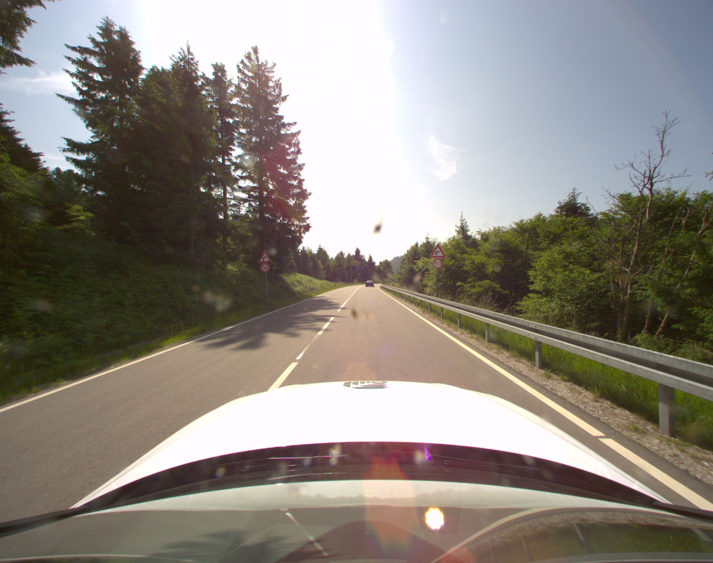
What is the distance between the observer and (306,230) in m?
32.4

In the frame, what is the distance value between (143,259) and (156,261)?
5.76 feet

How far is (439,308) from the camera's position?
11767mm

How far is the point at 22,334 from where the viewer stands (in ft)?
22.8

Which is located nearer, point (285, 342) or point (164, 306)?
point (285, 342)

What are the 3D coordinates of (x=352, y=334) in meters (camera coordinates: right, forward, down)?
(-0.25, 7.24, 1.48)

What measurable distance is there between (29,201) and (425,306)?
54.4 feet

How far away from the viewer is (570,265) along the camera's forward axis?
1254 cm

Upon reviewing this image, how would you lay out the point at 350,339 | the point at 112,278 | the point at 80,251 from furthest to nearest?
the point at 80,251 > the point at 112,278 > the point at 350,339

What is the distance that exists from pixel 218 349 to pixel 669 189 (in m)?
20.5

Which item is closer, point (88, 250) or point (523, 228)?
point (88, 250)

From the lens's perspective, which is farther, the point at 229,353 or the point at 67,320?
the point at 67,320

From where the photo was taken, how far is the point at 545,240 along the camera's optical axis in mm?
17495

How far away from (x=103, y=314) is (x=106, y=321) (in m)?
0.72

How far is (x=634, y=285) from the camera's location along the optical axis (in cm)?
1105

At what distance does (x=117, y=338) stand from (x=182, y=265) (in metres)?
10.9

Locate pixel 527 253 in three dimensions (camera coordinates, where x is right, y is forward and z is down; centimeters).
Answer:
(1245, 2005, -193)

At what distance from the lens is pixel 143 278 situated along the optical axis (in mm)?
12636

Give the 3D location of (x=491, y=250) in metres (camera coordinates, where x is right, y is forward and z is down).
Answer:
(10.11, 20.81, -2.31)

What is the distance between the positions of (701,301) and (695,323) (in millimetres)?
794

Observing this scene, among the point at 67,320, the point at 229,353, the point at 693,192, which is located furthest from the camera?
the point at 693,192

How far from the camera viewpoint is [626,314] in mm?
10918

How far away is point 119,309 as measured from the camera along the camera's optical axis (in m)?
8.85
